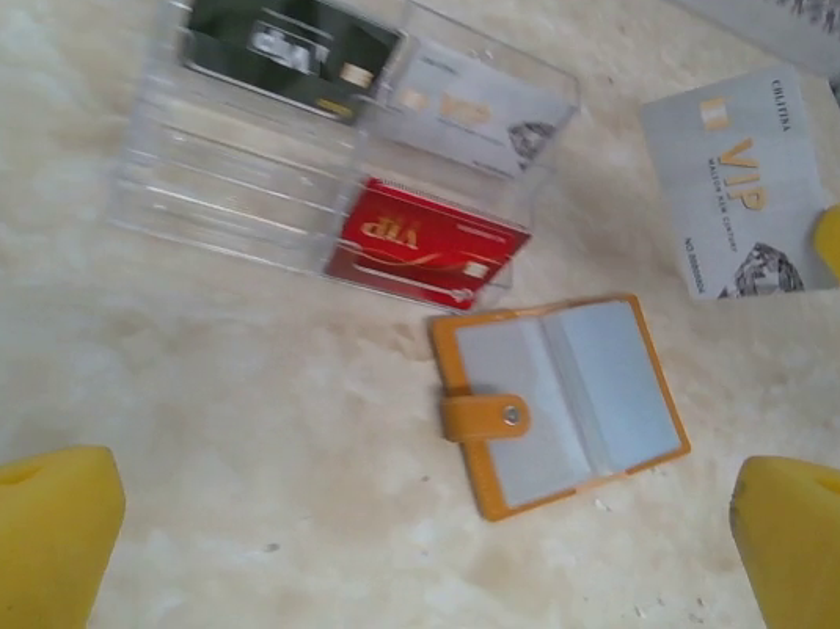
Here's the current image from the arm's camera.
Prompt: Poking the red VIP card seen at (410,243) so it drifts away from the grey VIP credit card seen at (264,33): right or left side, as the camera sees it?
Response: left

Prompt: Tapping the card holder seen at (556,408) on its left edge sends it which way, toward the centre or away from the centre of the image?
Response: away from the centre

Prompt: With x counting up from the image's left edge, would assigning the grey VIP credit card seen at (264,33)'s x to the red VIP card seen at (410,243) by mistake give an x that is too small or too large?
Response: too small

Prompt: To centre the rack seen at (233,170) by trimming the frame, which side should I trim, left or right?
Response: right

